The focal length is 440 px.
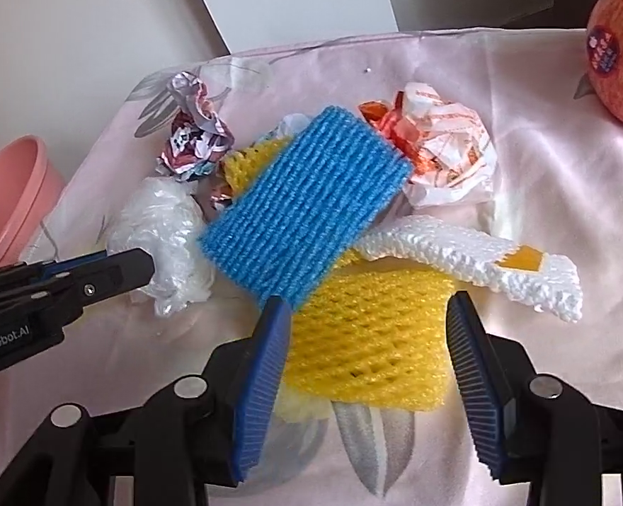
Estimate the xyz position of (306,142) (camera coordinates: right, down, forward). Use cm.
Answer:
(-0.3, -4.8, 18.8)

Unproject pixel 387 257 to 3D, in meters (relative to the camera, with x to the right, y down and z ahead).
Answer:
(0.032, 0.002, 0.183)

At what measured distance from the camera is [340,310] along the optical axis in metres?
0.177

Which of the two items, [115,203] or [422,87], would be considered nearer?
[422,87]

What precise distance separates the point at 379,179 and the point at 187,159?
0.143 metres

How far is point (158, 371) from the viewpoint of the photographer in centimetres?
21.5

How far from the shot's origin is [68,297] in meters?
0.156

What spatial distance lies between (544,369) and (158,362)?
184 millimetres

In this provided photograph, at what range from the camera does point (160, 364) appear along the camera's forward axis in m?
0.217

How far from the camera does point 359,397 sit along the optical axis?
0.156 meters

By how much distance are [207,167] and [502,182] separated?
0.179 meters

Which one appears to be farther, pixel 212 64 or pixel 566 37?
pixel 212 64

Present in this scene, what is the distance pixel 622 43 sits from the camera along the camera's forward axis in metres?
0.147

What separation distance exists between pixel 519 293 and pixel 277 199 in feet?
0.347

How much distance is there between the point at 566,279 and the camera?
148 millimetres

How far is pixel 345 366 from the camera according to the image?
164 mm

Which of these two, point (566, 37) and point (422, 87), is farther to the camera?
point (566, 37)

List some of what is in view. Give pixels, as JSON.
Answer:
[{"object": "white foam net", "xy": [478, 257]}]
